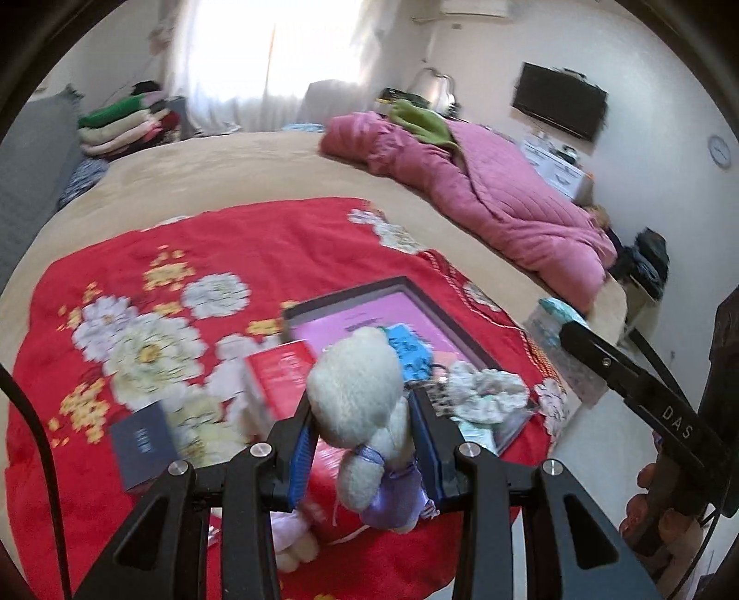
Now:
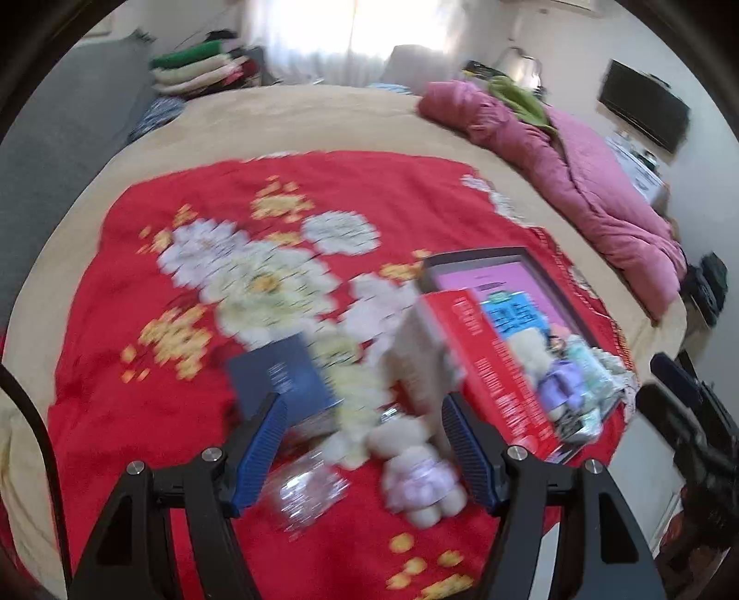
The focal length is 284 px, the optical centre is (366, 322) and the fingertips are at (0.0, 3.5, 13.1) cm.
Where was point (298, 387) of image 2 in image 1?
[154, 448]
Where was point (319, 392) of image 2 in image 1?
[169, 451]
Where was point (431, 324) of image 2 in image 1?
[253, 383]
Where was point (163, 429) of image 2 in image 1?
[80, 485]
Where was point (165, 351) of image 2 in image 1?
[78, 419]
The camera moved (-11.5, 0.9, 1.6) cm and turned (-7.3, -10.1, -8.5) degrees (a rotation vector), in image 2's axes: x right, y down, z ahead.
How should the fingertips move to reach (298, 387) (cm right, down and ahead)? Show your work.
Same point in image 1: (154, 448)
Lens distortion: too large to triangulate
Depth by eye ≈ 21.2 cm
Right of the camera ≈ -5.3 cm
Down from the camera ≈ 5.0 cm
Offset = (right, down, depth) − fingertips = (-5.3, 5.0, 21.2) − (0.0, 3.5, 13.1) = (-5.3, 1.5, 8.1) cm
Would closing now pinch that exact spot? no
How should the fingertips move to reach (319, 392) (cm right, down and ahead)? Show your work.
Same point in image 1: (169, 451)
Lens distortion: too large to triangulate
Depth by eye ≈ 21.2 cm
Right of the camera ≈ -3.6 cm
Down from the camera ≈ 5.4 cm
Offset = (right, down, depth) − fingertips = (-3.6, 5.4, 21.2) − (0.0, 3.5, 13.1) = (-3.6, 1.9, 8.1) cm
Would closing now pinch that exact spot? no
